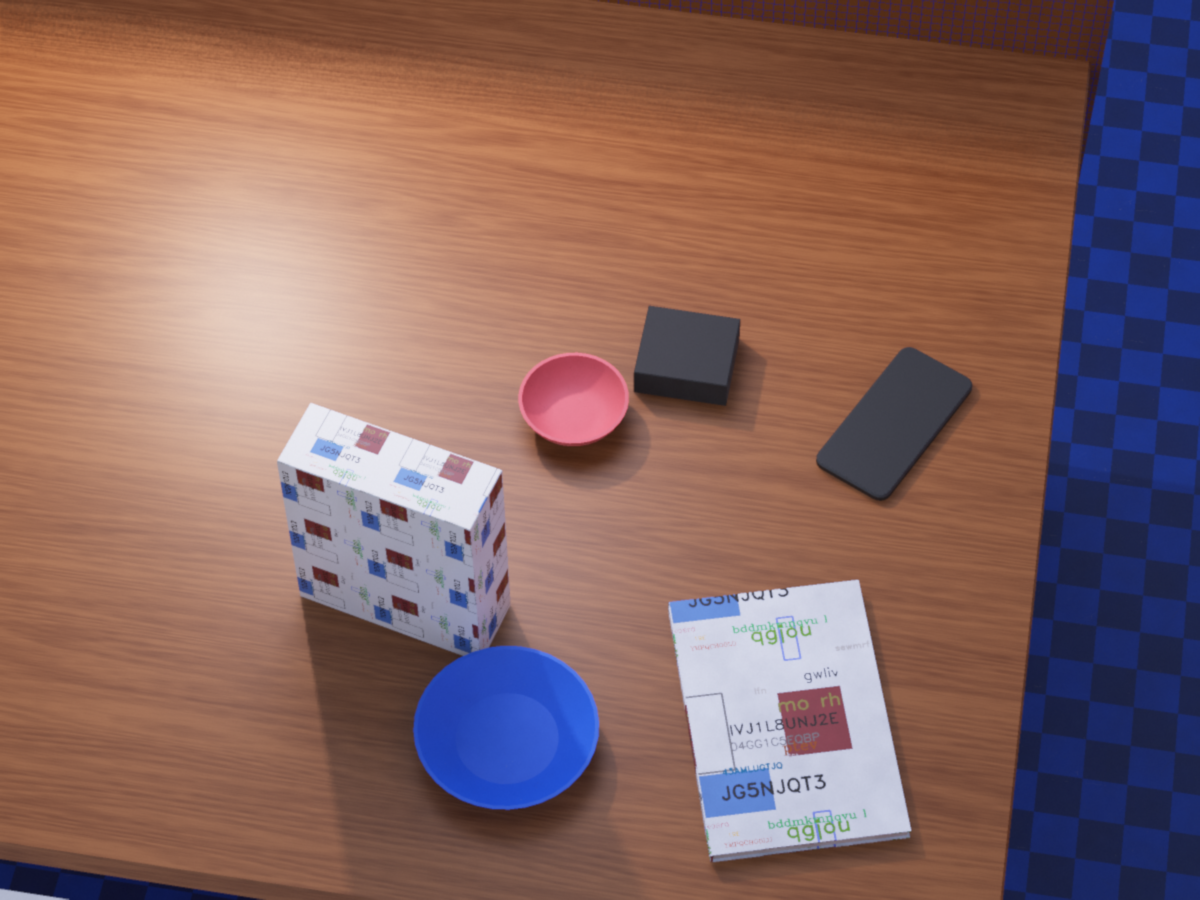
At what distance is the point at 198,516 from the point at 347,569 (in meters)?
0.18

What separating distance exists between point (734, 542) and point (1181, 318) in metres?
1.15

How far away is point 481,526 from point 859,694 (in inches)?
13.55

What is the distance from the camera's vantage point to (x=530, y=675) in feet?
7.96

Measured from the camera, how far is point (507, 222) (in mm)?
2699

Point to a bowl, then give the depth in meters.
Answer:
[573,398], 2.588 meters

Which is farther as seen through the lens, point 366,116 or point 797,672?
point 366,116

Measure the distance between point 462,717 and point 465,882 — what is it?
143 mm

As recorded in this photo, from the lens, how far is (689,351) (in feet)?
8.47

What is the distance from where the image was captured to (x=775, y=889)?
2.33 meters

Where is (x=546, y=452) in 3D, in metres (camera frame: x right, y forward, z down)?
(-0.045, 2.562, 0.002)

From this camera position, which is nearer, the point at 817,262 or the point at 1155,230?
the point at 817,262

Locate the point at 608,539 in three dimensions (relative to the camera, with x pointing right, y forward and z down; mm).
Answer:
(7, 2513, 74)

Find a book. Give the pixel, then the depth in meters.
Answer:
(787, 721), 2.403 meters

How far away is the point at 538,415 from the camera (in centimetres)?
257.4

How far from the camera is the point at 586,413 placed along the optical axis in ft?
8.46

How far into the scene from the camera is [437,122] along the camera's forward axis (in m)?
2.76

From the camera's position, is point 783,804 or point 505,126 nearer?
point 783,804

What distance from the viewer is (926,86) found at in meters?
2.78
